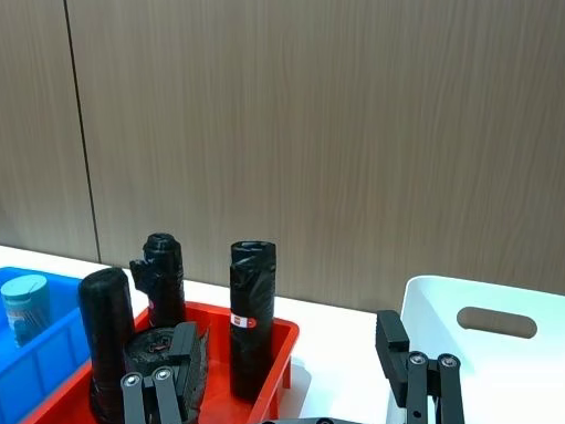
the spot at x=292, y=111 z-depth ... 56.0 cm
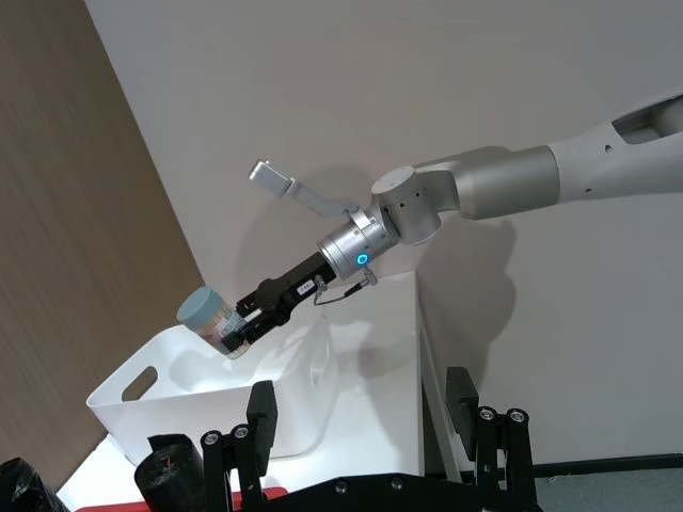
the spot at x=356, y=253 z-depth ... 48.5 cm
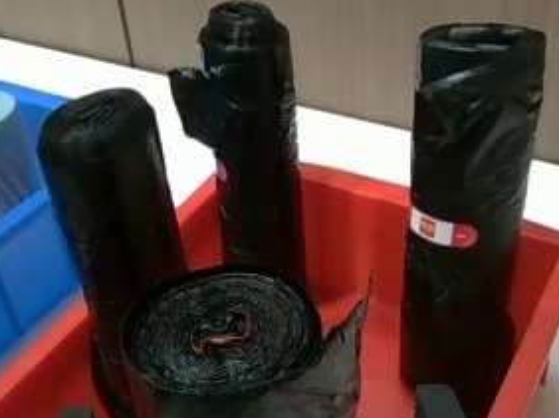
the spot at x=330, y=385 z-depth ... 17.4 cm
